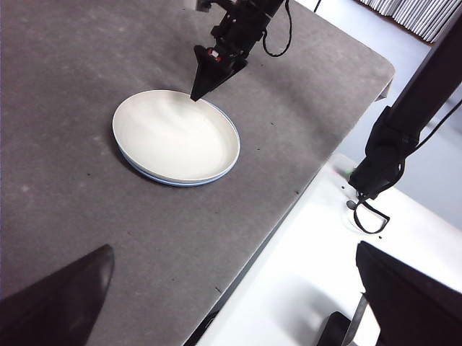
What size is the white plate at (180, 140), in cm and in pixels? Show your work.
Real size ≈ 20.2 cm
Edges: (113, 118), (238, 156)
Apparent size = √((238 − 113)² + (156 − 118)²) = 131 px
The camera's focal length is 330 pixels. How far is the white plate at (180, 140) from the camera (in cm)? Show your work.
Depth = focal length × real size / apparent size = 330 × 20.2 / 131 = 50.9 cm
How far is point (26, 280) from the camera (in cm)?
37.6
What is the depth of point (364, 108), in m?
0.772
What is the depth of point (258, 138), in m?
0.618
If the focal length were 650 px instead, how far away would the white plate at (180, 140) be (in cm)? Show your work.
Depth = focal length × real size / apparent size = 650 × 20.2 / 131 = 100.2 cm
